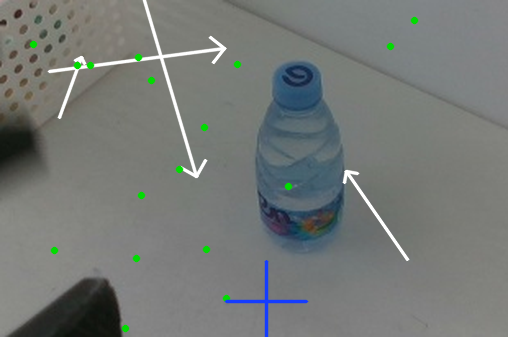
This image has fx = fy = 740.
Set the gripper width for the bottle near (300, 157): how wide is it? 62 mm
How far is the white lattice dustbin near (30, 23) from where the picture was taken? 585 mm
